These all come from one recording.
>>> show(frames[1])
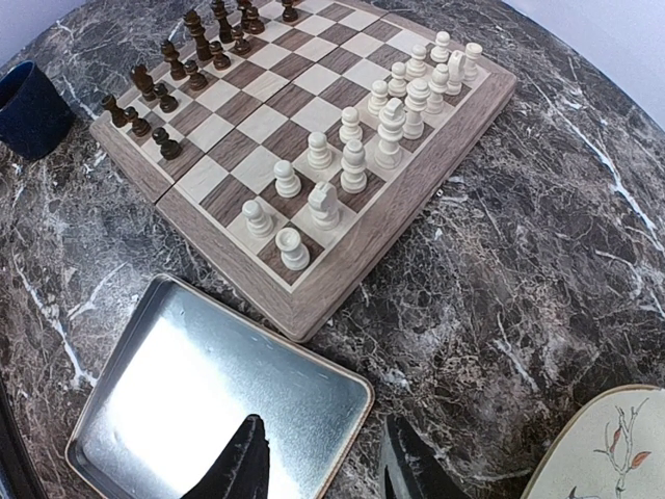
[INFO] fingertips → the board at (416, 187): 17 cm
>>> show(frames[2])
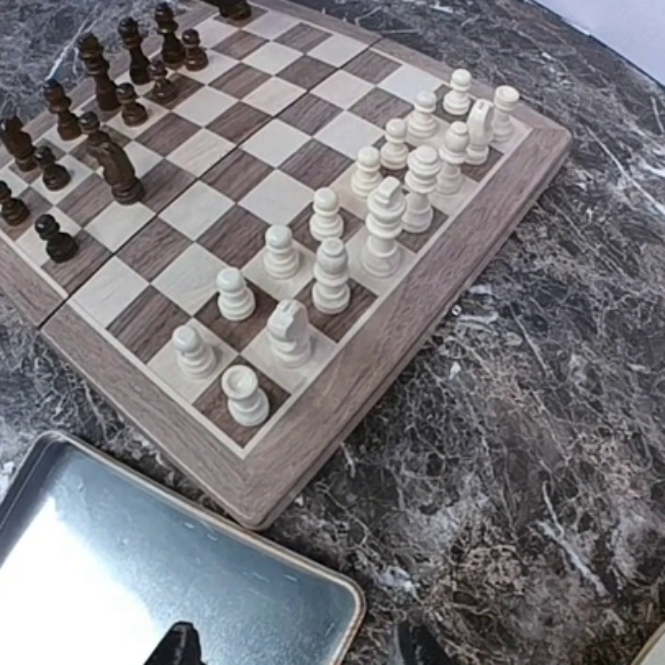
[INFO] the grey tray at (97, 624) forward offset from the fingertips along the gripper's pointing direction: 9 cm
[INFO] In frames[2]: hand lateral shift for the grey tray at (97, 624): left 9 cm
